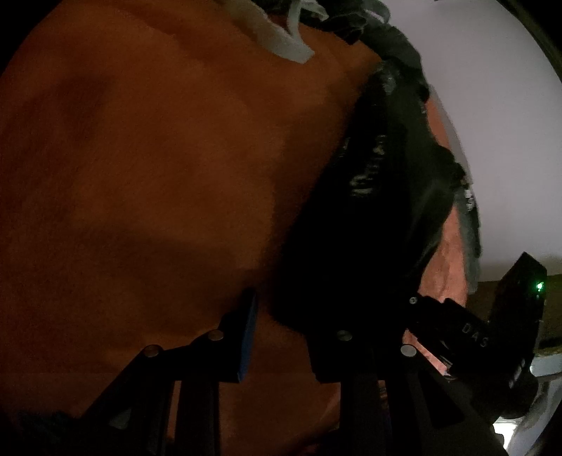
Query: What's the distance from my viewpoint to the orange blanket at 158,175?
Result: 11.1 centimeters.
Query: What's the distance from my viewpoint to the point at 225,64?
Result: 13.9 centimeters.
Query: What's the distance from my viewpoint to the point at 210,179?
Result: 13.0 centimeters.
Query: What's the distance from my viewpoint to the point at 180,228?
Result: 11.7 centimeters.
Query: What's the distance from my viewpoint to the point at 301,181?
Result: 17.2 centimeters.
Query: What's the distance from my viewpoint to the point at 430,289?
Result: 35.9 centimeters.
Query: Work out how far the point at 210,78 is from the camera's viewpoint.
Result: 13.1 centimeters.
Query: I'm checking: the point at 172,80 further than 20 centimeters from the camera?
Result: No.
